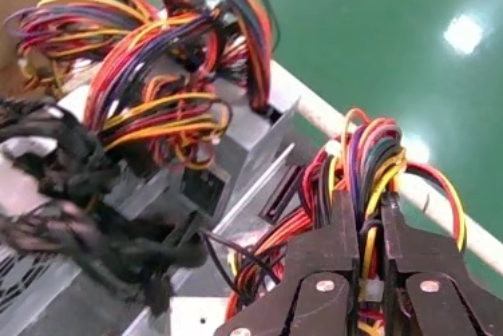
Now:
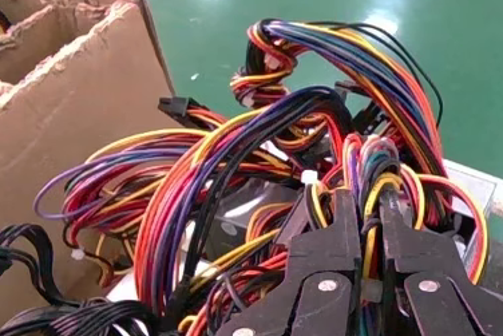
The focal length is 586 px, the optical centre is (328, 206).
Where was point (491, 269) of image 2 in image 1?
[300, 156]
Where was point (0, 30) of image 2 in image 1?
out of view
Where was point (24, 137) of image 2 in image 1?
out of view
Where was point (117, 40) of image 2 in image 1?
out of view
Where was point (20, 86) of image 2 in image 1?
out of view
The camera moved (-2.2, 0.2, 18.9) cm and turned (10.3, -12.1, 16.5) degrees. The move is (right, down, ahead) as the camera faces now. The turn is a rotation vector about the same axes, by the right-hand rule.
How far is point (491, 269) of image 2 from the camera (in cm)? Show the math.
Same point in image 1: (300, 156)
Lens distortion: small
Without the rotation = (300, 156) rotated by (-10.3, 12.1, -16.5) degrees = (425, 253)
Parallax in x = 425 - 491 = -66 px
Pixels from centre = 425 - 328 = 97 px
Depth = (focal length · move right - pixels from centre · move ahead) / parallax = (586 · (-2.2) - 97 · 18.9) / (-66) = (-1289.2 - 1833.3) / (-66) = -3122.5 / (-66) = 47.3 cm
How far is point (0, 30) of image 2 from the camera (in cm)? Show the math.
Same point in image 1: out of view, so can't triangulate
Depth by eye ≈ 41.9 cm
